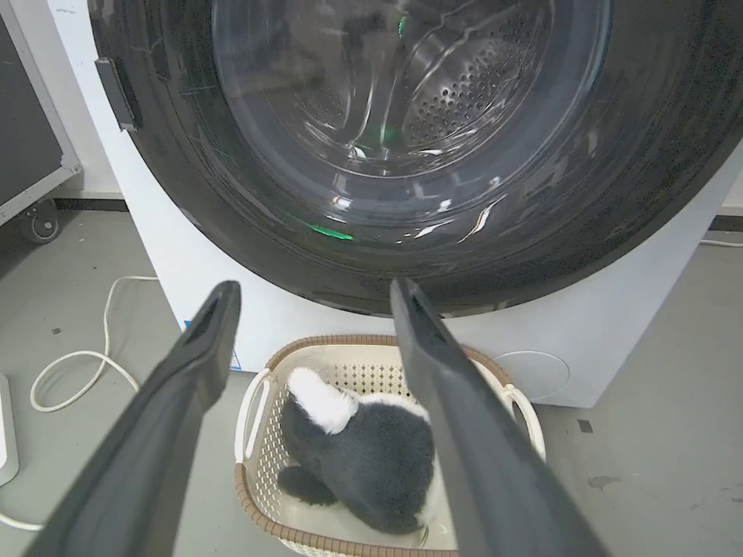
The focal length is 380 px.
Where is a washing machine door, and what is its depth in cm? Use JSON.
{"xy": [207, 193], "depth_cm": 36.9}
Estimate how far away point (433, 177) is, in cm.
37.5
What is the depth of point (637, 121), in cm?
26.1
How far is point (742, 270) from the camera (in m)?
0.73
